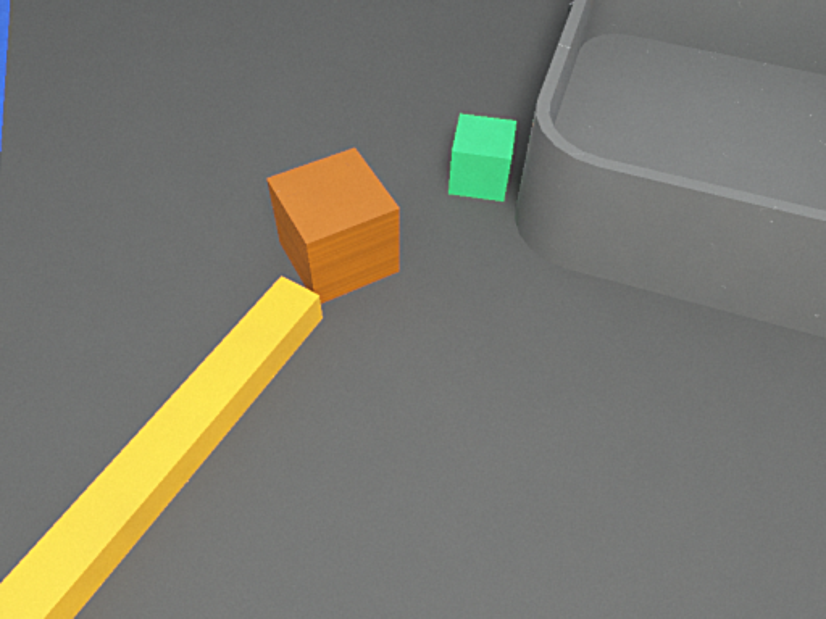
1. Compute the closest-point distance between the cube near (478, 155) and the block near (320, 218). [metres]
0.060 metres
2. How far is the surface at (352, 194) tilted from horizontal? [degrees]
0°
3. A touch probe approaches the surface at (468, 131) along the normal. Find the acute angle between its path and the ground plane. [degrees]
90°
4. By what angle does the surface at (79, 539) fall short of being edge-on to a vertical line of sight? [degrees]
90°
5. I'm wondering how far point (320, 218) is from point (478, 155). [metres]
0.117 metres
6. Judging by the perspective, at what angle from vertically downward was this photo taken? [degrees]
36°
